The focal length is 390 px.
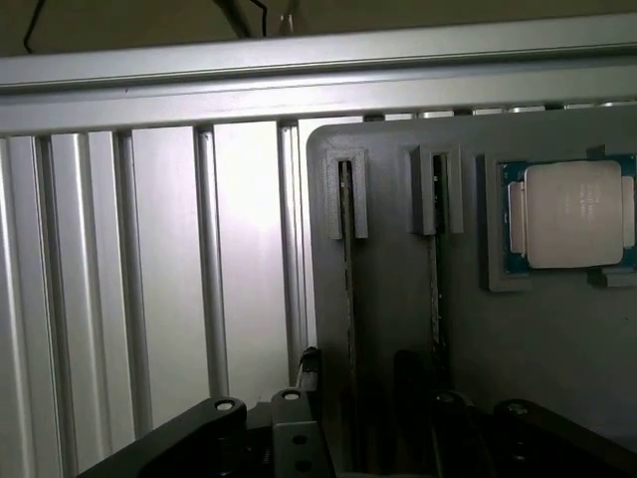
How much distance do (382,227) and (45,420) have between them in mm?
192

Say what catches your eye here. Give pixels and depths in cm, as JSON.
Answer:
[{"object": "holder", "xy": [423, 199], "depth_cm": 15.1}, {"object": "ram", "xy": [347, 299], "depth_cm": 16.7}, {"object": "worktop", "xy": [170, 279], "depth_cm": 18.7}, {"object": "square silver processor chip", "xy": [575, 214], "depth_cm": 15.3}]

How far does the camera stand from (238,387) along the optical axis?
0.617ft

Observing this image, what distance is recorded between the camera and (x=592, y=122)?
0.163 meters

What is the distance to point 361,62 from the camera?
0.175 metres

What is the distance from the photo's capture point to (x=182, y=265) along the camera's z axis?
0.613ft

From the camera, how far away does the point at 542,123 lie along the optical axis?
164 millimetres

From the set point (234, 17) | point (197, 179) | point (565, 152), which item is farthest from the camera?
point (234, 17)

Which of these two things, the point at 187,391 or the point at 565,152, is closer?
the point at 565,152

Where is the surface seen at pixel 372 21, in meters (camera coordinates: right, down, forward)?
(0.144, -0.583, 1.021)

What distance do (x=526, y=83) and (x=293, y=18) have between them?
1.006 metres

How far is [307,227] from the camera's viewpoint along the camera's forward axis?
181 millimetres

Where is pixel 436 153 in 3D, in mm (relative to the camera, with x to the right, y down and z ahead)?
(45, -34, 149)

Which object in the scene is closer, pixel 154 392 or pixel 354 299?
pixel 354 299

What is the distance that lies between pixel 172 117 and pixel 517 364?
19.1 cm

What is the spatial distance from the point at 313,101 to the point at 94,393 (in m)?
0.177

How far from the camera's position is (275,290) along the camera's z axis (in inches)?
7.29

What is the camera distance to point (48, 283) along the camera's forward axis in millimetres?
191
